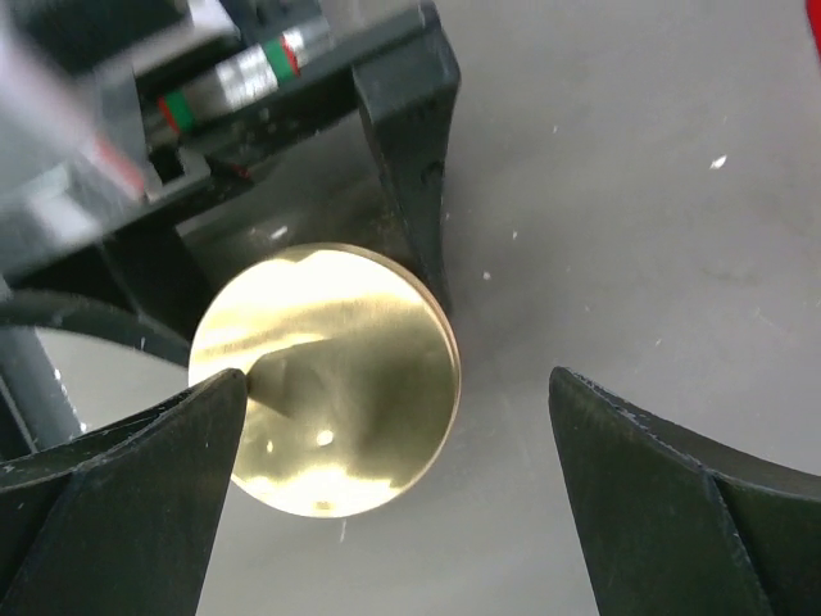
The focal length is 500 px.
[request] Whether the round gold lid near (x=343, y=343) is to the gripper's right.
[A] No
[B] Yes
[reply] A
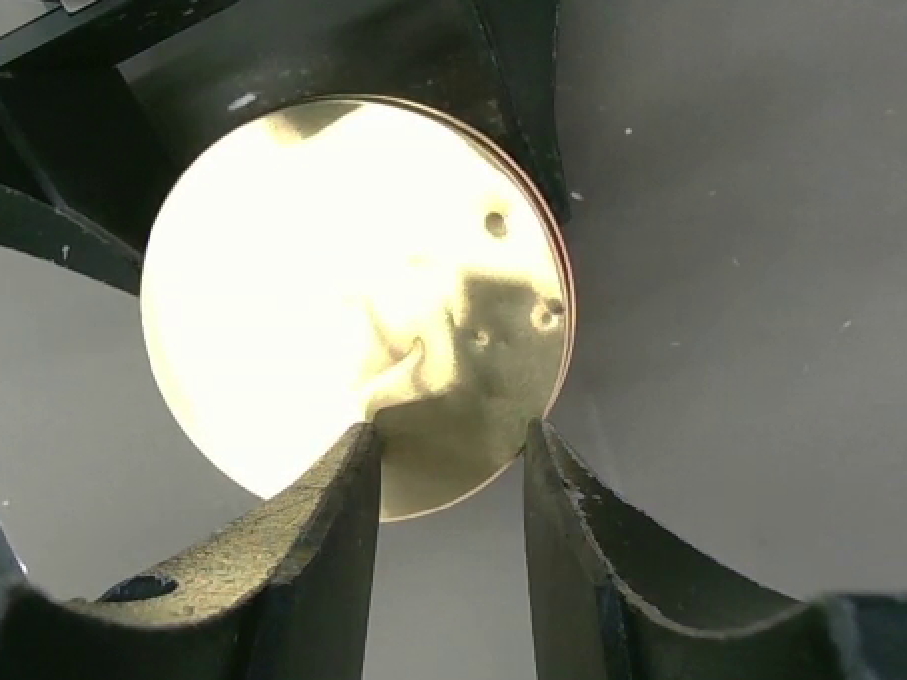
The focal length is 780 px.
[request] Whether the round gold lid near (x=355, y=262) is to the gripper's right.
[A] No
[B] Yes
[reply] A
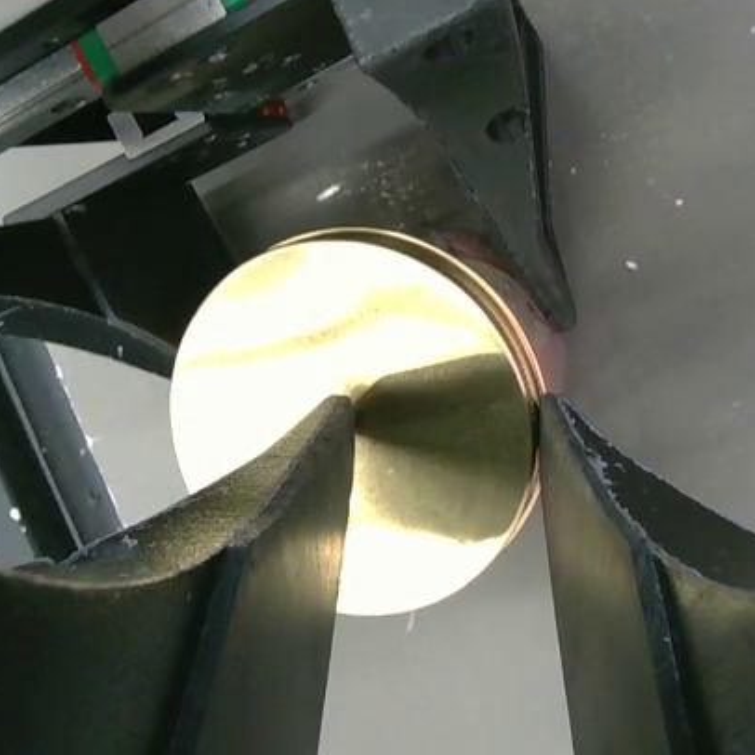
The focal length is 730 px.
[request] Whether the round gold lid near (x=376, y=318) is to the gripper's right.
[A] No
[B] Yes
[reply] A
